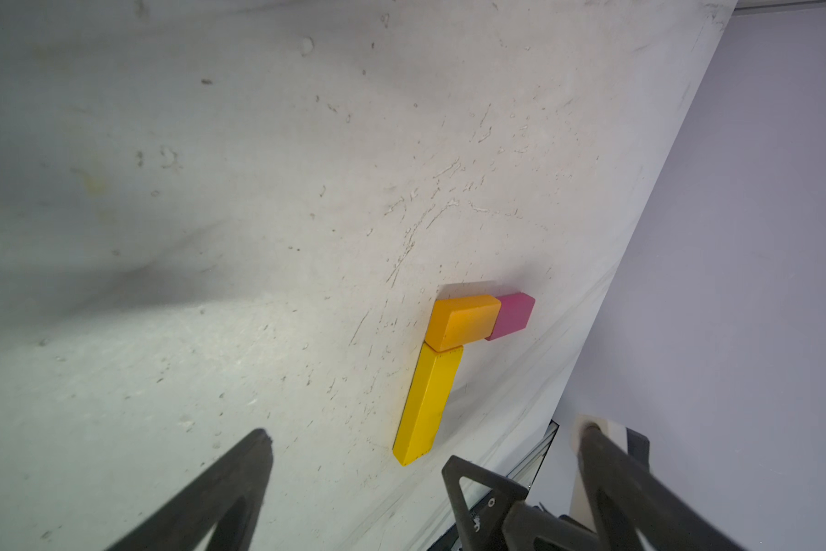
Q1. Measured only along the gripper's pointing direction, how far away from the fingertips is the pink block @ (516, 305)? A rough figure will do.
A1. about 16cm

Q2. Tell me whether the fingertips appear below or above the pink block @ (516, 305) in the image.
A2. below

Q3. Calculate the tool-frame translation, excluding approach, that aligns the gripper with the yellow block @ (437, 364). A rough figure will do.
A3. right by 1cm, down by 6cm

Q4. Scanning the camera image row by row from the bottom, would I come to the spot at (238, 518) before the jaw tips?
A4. yes

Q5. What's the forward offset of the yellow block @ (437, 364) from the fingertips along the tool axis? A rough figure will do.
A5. about 10cm

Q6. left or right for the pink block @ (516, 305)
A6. right

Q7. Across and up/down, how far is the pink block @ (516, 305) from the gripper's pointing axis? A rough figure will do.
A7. right by 7cm, down by 5cm

